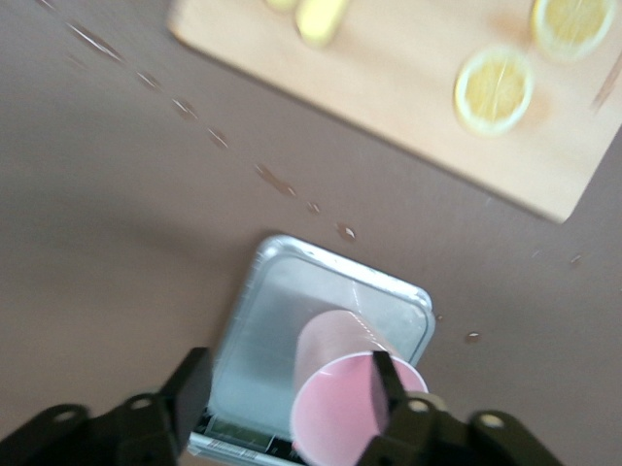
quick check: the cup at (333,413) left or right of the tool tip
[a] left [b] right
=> [b] right
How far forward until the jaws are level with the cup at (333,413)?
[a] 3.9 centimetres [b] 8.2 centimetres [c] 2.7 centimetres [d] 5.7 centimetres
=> [d] 5.7 centimetres
